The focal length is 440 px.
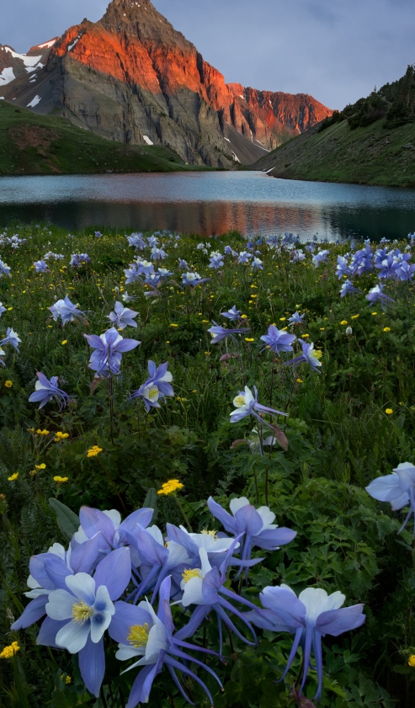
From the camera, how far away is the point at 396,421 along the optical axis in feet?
9.12

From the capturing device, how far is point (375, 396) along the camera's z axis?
11.8 feet

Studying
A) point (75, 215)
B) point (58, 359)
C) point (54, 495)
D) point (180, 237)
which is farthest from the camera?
point (75, 215)

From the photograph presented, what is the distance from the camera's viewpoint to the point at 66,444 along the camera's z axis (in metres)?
2.35

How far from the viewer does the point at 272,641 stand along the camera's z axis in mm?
1351

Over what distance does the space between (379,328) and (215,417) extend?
6.42ft

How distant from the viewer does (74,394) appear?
152 inches

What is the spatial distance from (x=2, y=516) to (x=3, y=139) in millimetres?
92877

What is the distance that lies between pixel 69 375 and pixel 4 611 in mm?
2505

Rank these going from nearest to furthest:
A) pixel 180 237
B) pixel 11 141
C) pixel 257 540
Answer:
1. pixel 257 540
2. pixel 180 237
3. pixel 11 141

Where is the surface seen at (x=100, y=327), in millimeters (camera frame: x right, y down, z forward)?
(-1262, -302, 5240)

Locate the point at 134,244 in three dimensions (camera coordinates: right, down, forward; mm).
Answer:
(-1360, -2020, 8338)

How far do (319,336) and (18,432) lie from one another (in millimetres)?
2998

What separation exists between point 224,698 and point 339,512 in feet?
3.21

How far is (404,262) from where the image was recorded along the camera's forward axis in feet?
14.3

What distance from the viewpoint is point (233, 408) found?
3.30 m

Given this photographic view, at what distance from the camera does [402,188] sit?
42507mm

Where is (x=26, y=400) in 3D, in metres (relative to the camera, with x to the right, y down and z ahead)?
(-1.51, 0.39, 3.68)

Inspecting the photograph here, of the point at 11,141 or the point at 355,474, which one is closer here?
the point at 355,474

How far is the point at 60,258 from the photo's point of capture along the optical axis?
9146 mm

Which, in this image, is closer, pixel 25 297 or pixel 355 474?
pixel 355 474

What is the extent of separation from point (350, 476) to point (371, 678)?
1.08 metres

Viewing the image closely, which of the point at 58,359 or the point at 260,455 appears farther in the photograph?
the point at 58,359
